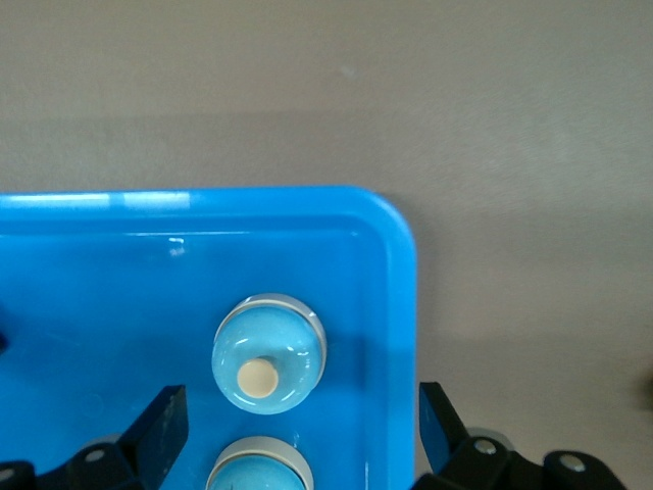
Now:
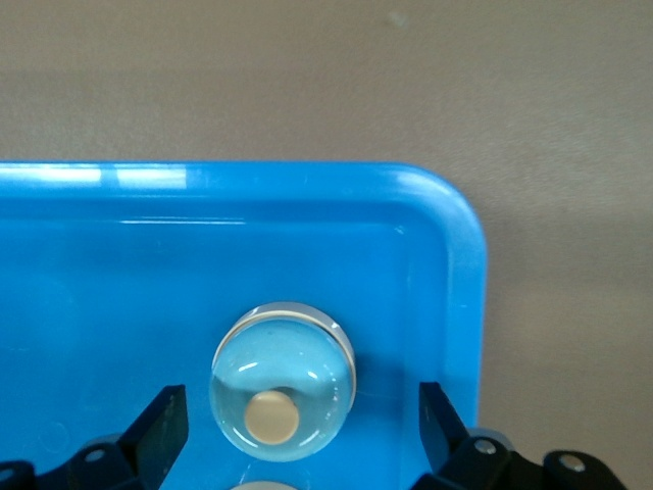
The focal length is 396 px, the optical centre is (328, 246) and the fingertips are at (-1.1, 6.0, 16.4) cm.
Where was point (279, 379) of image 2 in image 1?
[263, 350]
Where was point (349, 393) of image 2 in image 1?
[318, 361]
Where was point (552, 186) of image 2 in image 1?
[474, 196]
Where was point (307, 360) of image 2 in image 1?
[284, 337]
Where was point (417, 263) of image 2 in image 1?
[369, 261]
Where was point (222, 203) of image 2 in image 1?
[217, 218]
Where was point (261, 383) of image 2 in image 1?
[250, 353]
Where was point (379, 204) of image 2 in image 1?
[336, 217]
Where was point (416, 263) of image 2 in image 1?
[368, 261]
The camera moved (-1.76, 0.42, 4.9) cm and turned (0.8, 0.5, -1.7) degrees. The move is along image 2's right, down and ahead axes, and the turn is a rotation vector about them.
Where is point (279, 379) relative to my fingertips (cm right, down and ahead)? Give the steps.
In image 1: (263, 350)
Lens distortion: small
Without the rotation = (263, 350) rotated by (-0.8, -0.5, 1.7) degrees = (256, 354)
Parallax in y = 354 − 379 = -25 px
Pixels from centre = 354 − 246 = 108 px
Depth = (focal length × move down − pixels from centre × move ahead) ÷ parallax = (396 × 0.42 − 108 × 4.9) ÷ (-25) = (166.32 − 529.2) ÷ (-25) = -362.88 ÷ (-25) = 14.5 cm
Right of the camera = (x − centre x) × depth ÷ focal length = (279 − 328) × 14.5 ÷ 396 = -1.8 cm
Down from the camera = (y − centre y) × depth ÷ focal length = (379 − 246) × 14.5 ÷ 396 = 4.9 cm
Offset = (right, down, depth) − fingertips = (-1.8, 4.9, 14.5) − (-1.1, 6.0, 16.4) = (-0.7, -1.1, -1.9) cm
Between the fingers? maybe
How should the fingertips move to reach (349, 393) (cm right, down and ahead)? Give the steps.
In image 1: (318, 361)
Lens distortion: small
Without the rotation = (318, 361) rotated by (-0.8, -0.5, 1.7) degrees = (311, 367)
Parallax in x = 311 − 349 = -38 px
Pixels from centre = 311 − 328 = -17 px
Depth = (focal length × move right − pixels from centre × move ahead) ÷ parallax = (396 × (-1.76) − (-17) × 4.9) ÷ (-38) = (-696.96 − (-83.3)) ÷ (-38) = -613.66 ÷ (-38) = 16.1 cm
Right of the camera = (x − centre x) × depth ÷ focal length = (349 − 328) × 16.1 ÷ 396 = 0.9 cm
Down from the camera = (y − centre y) × depth ÷ focal length = (393 − 246) × 16.1 ÷ 396 = 6.0 cm
Offset = (right, down, depth) − fingertips = (0.9, 6.0, 16.1) − (-1.1, 6.0, 16.4) = (2.0, 0.0, -0.3) cm
Between the fingers? yes
